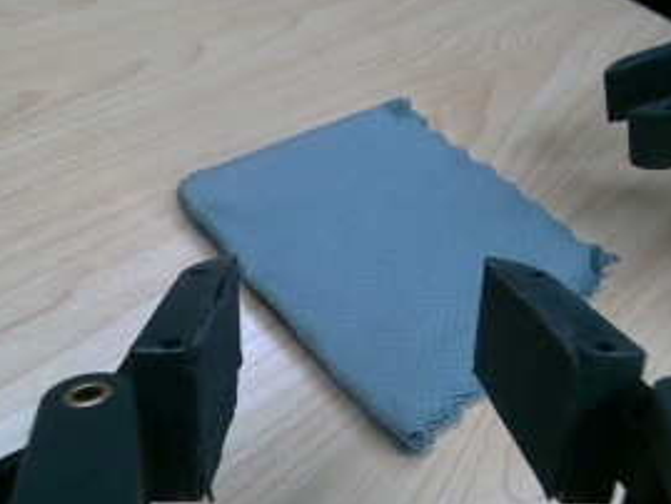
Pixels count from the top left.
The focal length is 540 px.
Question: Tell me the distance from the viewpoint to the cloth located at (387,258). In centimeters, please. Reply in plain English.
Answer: The cloth located at (387,258) sits 19.5cm from the camera.

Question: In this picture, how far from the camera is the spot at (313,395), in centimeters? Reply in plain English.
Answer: The spot at (313,395) lies at roughly 15.8cm from the camera.

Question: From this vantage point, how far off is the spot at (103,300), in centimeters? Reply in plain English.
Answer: Measured from the camera, the spot at (103,300) is 16.1cm away.

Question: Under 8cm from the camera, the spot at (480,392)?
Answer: No

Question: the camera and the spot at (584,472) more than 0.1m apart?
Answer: No

